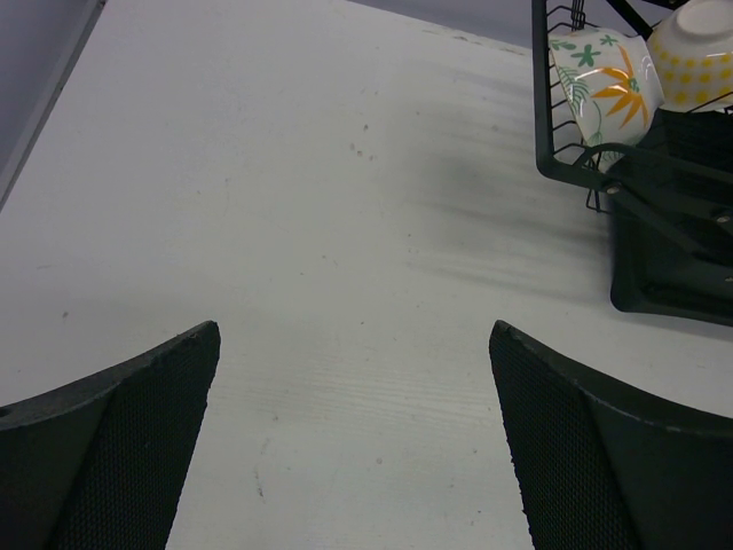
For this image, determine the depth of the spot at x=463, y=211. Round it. 48 cm.
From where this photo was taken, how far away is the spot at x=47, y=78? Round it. 45 cm.
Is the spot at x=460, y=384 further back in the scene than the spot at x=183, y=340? Yes.
